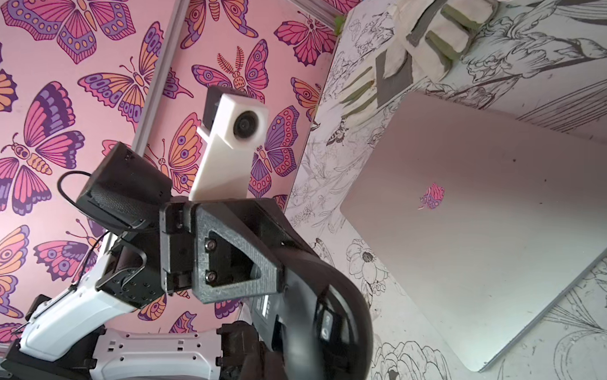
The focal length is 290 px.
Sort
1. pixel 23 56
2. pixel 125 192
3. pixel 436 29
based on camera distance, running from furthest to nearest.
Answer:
pixel 23 56 > pixel 436 29 > pixel 125 192

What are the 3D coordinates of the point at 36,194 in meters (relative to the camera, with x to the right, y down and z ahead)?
(-0.610, 0.009, 0.577)

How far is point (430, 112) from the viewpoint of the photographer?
442 mm

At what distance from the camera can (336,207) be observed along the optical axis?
581 millimetres

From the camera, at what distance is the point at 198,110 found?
2.377 feet

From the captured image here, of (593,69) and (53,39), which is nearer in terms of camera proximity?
(593,69)

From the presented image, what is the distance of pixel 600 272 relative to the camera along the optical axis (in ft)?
0.872

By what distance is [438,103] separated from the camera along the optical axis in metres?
0.439

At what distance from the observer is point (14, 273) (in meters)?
0.565

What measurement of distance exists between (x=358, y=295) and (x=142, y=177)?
0.680ft

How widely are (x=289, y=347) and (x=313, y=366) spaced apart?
1.8 centimetres

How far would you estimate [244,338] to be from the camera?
481 mm

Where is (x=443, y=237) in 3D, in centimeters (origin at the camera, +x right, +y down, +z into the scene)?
(16.6, 5.4, 37.8)

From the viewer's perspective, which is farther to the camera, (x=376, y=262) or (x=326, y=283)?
(x=376, y=262)

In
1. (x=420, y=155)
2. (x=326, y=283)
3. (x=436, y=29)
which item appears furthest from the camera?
(x=436, y=29)

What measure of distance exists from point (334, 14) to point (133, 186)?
2.581 ft

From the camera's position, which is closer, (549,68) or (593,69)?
(593,69)

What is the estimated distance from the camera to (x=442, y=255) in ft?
1.205

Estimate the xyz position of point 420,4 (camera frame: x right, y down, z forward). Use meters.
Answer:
(0.179, -0.271, 0.504)

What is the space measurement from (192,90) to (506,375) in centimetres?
74.5

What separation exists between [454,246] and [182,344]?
41.2 centimetres

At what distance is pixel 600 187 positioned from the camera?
278mm

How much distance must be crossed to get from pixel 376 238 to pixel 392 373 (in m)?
0.168
